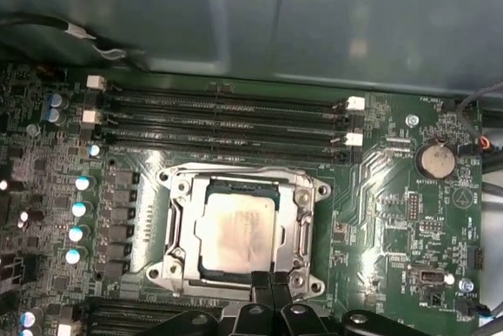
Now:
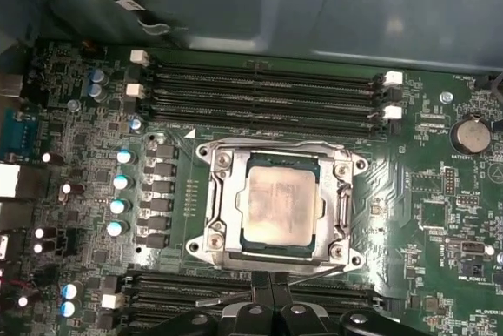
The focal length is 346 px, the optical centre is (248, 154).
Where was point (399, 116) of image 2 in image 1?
[360, 143]
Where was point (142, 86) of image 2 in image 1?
[98, 113]
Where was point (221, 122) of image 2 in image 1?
[181, 147]
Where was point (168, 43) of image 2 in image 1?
[128, 65]
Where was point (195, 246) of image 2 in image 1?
[155, 272]
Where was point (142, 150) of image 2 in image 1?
[102, 175]
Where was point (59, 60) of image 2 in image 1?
[18, 83]
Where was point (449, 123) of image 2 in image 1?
[415, 147]
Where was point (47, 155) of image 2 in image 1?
[4, 182]
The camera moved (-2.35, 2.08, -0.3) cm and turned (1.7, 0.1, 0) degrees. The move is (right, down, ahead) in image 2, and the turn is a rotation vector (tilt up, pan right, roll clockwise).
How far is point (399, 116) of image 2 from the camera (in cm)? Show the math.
In image 1: (360, 143)
Lens distortion: small
Corrected for the turn = (360, 143) rotated by (-1.7, -0.1, 0) degrees = (359, 153)
Disparity in x = 359 − 399 = -40 px
Pixels from centre = 359 − 248 = 111 px
Depth = (focal length × move right − pixels from centre × move ahead) ÷ disparity = (346 × (-2.35) − 111 × (-0.3)) ÷ (-40) = (-813.1 − (-33.3)) ÷ (-40) = -779.8 ÷ (-40) = 19.5 cm
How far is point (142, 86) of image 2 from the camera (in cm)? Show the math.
In image 1: (98, 113)
Lens distortion: small
Corrected for the turn = (98, 113) rotated by (-1.7, -0.1, 0) degrees = (98, 123)
Disparity in x = 98 − 142 = -44 px
Pixels from centre = 98 − 248 = -150 px
Depth = (focal length × move right − pixels from centre × move ahead) ÷ disparity = (346 × (-2.35) − (-150) × (-0.3)) ÷ (-44) = (-813.1 − 45) ÷ (-44) = -858.1 ÷ (-44) = 19.5 cm
